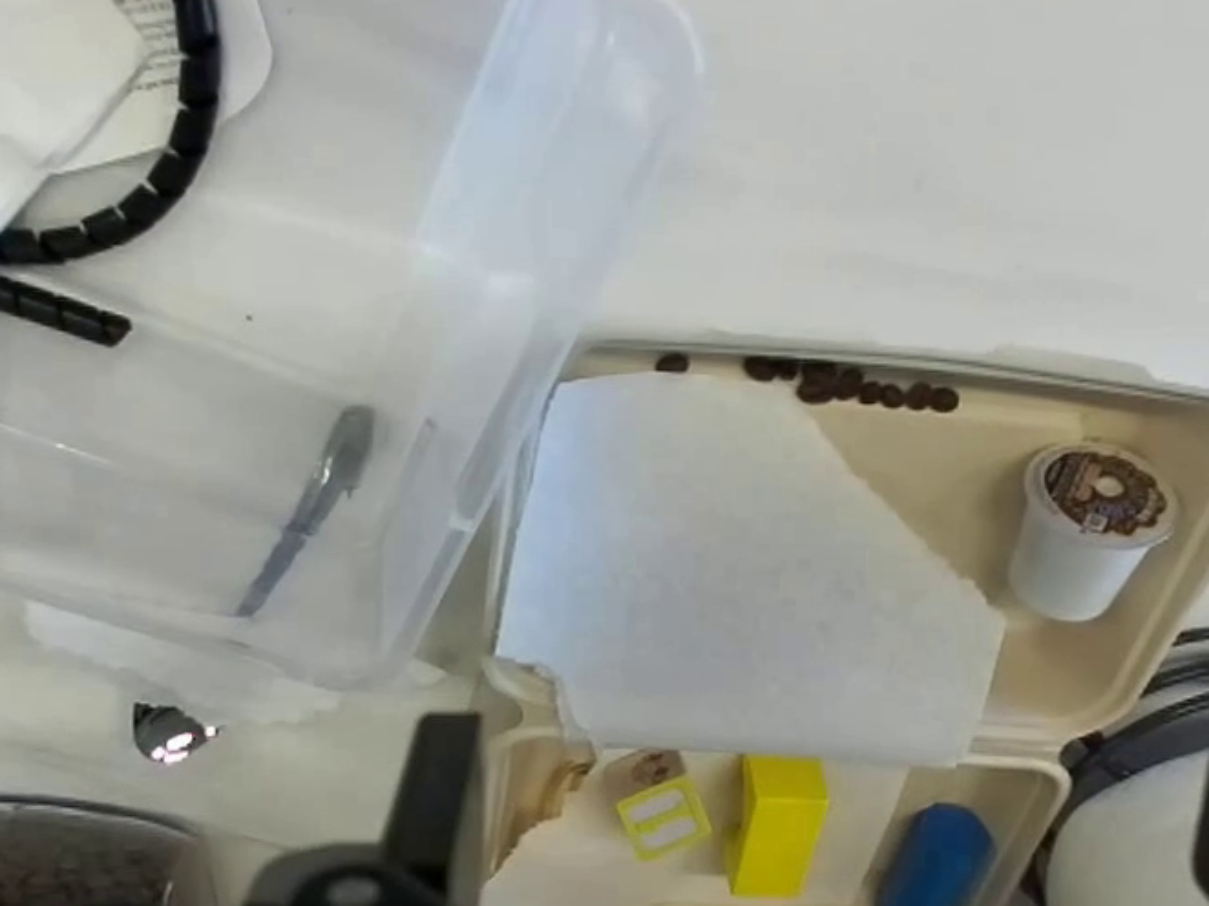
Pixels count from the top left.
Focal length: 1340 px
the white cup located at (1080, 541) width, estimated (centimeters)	4.3
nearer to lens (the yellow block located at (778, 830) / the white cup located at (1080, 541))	white cup
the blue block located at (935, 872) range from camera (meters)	0.557
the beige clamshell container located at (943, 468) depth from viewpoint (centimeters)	46.4
